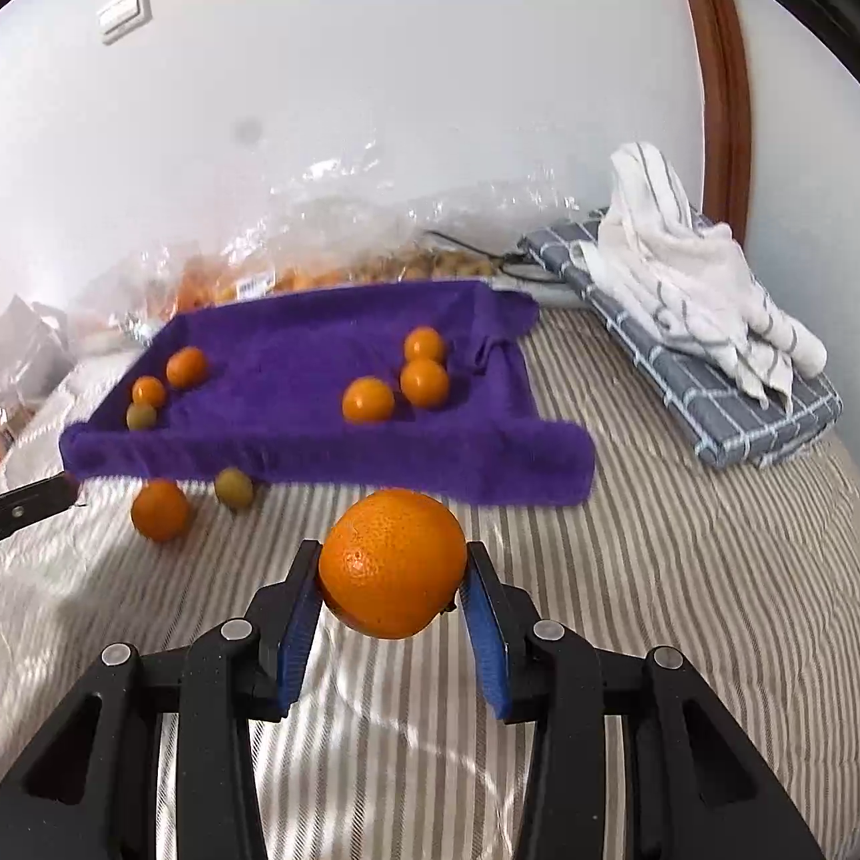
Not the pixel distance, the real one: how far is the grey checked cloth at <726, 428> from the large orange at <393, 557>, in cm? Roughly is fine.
24 centimetres

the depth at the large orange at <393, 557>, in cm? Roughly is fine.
9 centimetres

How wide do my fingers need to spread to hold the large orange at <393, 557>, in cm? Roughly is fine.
4 centimetres

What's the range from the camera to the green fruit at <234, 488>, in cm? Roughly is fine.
23 centimetres

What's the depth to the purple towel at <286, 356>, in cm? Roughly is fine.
36 centimetres

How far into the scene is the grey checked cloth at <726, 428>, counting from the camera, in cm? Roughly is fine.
20 centimetres

